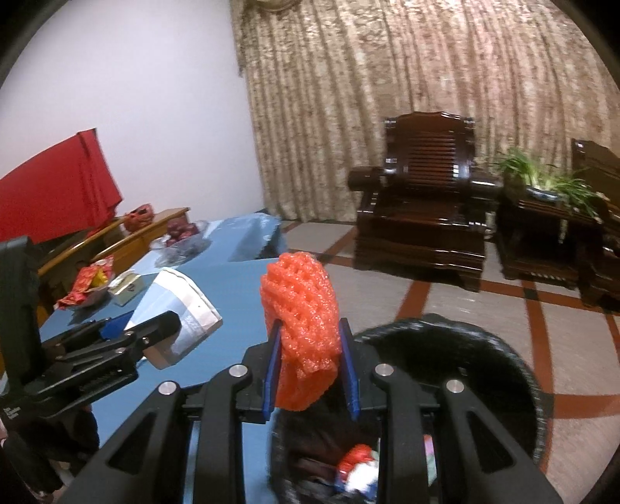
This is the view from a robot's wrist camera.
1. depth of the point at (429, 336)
It's roughly 12.1 inches from the lens.
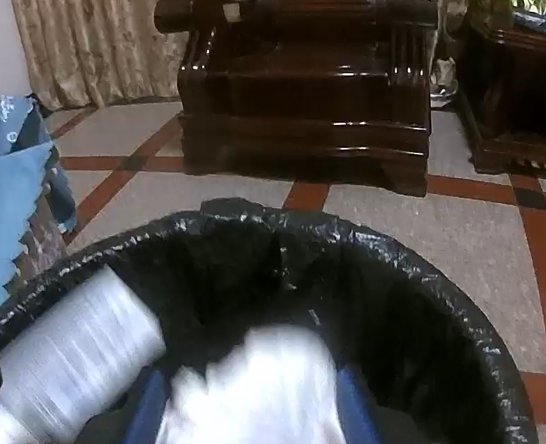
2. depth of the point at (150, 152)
It's roughly 66.2 inches from the lens.
